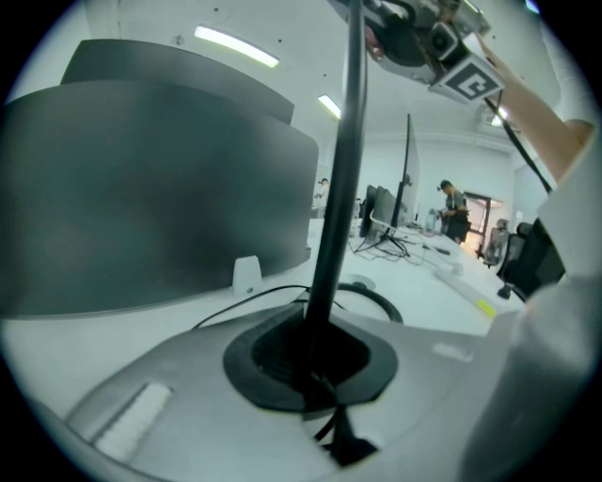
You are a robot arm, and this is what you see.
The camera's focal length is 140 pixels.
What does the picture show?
A fisheye view of a bright office with monitors and cables on a white desk, a dark upright pole in front, and a person standing in the background.
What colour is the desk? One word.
White
Work out how far the spot at (341, 189) is from the camera's viewpoint. In inches, please.
Approx. 2.5 inches
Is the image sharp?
No, it's rather soft and hazy, with blur at the lower right.
Tell me the distance from the camera to the spot at pixel (292, 158). In inches, please.
Approx. 8.0 inches
